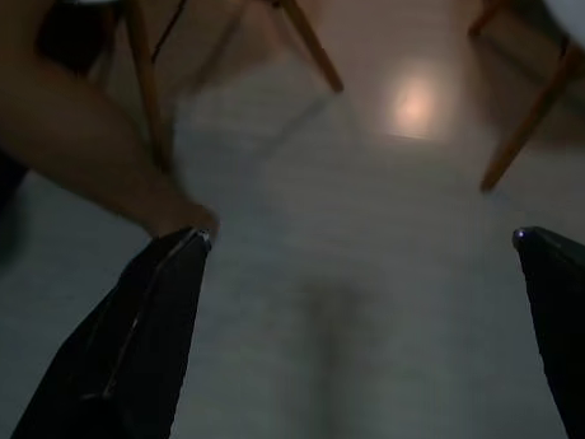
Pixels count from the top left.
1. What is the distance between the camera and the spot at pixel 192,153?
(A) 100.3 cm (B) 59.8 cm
A
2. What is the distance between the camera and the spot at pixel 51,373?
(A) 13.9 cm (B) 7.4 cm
B
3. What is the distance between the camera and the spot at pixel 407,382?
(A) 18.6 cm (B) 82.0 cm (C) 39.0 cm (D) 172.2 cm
B
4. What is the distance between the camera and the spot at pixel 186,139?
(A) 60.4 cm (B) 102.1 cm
B
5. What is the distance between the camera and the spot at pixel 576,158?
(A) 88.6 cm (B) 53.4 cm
A
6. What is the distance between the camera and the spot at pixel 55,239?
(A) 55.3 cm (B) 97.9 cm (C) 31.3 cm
B
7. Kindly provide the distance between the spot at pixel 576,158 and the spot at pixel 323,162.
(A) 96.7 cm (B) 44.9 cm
B
